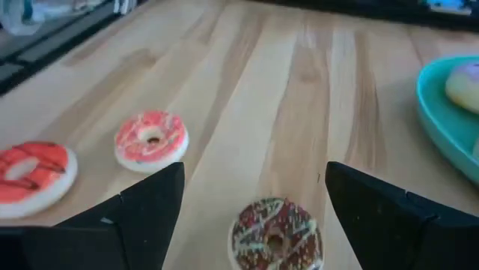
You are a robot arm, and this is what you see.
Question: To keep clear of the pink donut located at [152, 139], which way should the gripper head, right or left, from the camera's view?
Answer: right

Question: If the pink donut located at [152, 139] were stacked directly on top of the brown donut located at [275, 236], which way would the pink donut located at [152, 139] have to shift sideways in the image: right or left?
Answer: right

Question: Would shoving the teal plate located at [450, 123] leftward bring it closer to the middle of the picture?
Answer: yes

